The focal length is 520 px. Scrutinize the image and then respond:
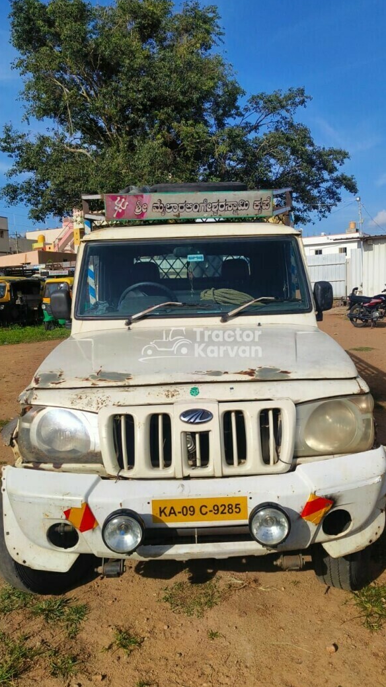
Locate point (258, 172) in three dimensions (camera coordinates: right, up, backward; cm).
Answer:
(226, 593, -1814)

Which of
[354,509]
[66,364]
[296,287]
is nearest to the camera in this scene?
[354,509]

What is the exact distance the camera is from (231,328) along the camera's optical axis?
10.5 feet

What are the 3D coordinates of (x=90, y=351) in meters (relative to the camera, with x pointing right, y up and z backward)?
(-0.57, -0.04, -2.92)

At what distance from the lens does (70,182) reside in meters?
17.0

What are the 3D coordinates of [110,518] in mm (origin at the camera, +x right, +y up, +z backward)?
(-343, -731, -2193)

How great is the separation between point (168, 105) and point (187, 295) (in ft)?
51.7

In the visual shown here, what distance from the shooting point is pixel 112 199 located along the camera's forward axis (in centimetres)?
407

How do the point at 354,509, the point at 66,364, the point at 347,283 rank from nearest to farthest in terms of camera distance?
the point at 354,509, the point at 66,364, the point at 347,283

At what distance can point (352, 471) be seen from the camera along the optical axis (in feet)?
7.51

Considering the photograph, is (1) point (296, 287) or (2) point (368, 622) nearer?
(2) point (368, 622)

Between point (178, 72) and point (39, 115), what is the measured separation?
5.09 metres

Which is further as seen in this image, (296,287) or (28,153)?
(28,153)

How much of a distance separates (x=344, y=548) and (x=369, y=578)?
668 mm

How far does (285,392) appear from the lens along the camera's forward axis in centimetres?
236

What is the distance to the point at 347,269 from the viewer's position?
875 inches

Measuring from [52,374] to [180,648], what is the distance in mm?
1431

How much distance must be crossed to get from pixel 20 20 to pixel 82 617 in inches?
804

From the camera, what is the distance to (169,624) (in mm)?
2616

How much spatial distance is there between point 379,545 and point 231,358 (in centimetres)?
161

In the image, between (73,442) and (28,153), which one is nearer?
(73,442)

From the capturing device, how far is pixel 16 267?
84.0 feet

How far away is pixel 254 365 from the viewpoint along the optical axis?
2.53 meters
